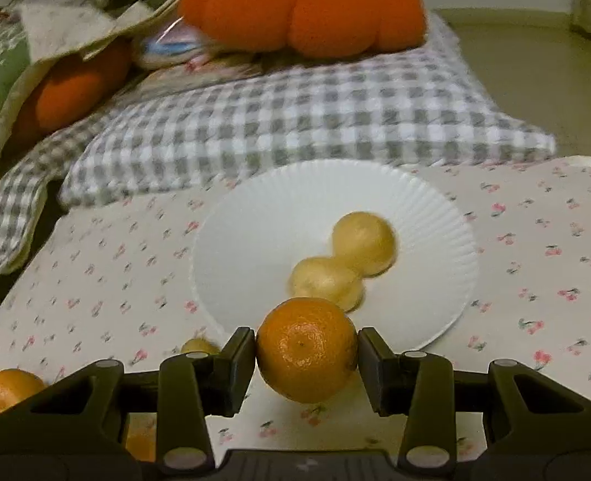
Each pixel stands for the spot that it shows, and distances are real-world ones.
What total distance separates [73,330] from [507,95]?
1.513m

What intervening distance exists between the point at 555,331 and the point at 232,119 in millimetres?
395

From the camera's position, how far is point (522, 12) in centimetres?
177.6

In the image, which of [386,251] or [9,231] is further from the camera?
[9,231]

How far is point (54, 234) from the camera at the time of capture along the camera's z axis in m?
0.498

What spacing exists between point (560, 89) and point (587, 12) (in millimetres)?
790

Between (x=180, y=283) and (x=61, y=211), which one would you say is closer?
(x=180, y=283)

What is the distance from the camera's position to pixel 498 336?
26.0cm

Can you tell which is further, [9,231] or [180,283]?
[9,231]

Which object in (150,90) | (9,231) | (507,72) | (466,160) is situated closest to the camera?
(466,160)

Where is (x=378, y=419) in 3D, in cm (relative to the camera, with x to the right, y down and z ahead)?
(5.2, 11.3, 23.9)

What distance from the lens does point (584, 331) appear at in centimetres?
23.8

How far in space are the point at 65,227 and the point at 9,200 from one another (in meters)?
0.098

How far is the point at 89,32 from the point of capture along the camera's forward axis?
22.26 inches

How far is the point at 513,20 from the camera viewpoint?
5.967ft

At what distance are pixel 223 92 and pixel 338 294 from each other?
0.360 meters

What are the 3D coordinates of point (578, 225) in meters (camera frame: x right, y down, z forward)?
(0.256, -0.014, 0.309)

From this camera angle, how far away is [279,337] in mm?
135

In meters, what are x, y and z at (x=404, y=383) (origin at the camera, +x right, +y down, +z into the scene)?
(0.028, 0.037, 0.099)

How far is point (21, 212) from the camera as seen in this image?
0.464 m

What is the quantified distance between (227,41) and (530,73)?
1.447 m

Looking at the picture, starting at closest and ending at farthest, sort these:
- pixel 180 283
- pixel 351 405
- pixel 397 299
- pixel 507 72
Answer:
pixel 351 405, pixel 397 299, pixel 180 283, pixel 507 72

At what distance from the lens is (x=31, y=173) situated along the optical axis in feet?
1.624
